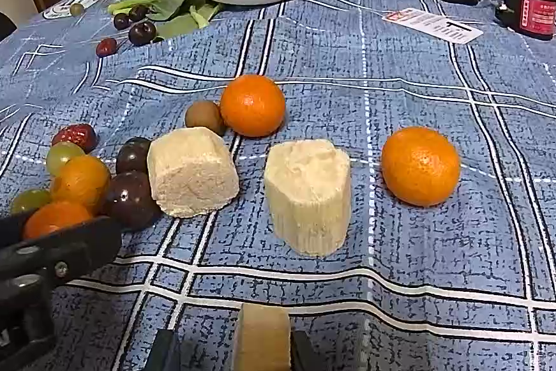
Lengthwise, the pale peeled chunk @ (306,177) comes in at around 4.4 centimetres.
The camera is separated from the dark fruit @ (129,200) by 16.9 centimetres.
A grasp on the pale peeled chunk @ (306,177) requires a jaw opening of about 3.1 centimetres.
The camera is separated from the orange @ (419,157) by 14.1 centimetres.
